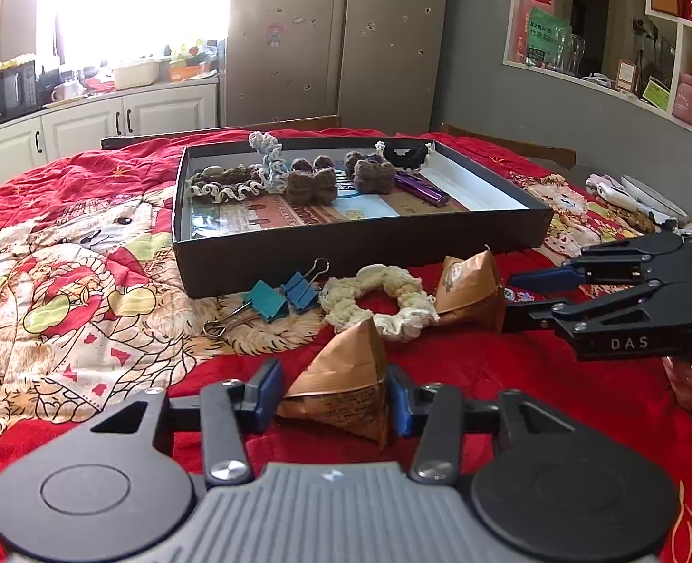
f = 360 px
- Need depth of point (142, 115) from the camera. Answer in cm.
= 129.7
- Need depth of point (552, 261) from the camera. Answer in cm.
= 28.5
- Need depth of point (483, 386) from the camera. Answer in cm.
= 17.3
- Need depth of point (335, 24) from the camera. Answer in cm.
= 108.9
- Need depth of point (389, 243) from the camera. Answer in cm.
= 23.4
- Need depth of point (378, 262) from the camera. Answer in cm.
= 24.0
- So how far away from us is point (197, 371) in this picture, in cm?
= 16.0
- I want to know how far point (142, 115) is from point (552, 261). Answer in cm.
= 168.2
